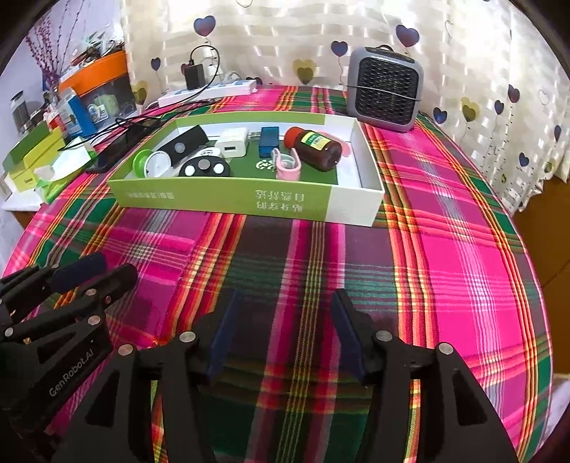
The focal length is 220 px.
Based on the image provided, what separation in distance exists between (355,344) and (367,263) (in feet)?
0.258

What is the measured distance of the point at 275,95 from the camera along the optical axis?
40.4cm

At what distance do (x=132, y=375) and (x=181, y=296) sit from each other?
3.09 inches

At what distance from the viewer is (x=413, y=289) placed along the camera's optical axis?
12.6 cm

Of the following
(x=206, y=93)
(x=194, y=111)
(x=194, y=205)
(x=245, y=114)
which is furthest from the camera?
(x=206, y=93)

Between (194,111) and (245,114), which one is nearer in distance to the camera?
(245,114)

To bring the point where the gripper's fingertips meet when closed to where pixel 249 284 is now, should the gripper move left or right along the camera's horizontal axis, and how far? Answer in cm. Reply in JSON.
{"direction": "left", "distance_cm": 2.2}

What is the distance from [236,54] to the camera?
40.6 centimetres

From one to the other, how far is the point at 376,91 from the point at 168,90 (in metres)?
0.596

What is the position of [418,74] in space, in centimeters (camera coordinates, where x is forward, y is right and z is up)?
(20.4, 19.4, 23.6)

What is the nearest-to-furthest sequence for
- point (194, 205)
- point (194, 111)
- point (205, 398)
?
1. point (205, 398)
2. point (194, 205)
3. point (194, 111)

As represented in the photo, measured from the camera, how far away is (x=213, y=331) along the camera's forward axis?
0.254 ft

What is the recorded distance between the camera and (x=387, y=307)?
0.120m

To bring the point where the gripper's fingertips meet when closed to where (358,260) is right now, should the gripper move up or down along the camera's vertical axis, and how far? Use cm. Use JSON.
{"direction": "up", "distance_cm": 2.2}

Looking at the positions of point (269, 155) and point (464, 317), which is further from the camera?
point (269, 155)

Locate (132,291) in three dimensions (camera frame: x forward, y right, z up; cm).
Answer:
(12.5, -10.7, -3.7)

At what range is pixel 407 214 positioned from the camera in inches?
6.67

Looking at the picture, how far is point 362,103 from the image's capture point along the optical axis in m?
0.267

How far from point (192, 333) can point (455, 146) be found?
0.468 m

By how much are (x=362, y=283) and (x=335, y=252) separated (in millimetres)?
28

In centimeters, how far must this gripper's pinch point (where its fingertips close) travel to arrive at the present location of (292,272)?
1.8

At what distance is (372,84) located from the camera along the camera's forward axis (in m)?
0.240

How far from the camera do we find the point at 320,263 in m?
0.142

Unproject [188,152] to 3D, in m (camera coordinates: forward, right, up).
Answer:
(0.215, -0.106, 0.096)

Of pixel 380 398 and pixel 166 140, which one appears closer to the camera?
pixel 380 398

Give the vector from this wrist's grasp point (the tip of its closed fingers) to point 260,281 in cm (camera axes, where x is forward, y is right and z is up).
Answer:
(0.5, -1.6, 1.0)

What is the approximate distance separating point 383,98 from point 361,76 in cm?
4.6
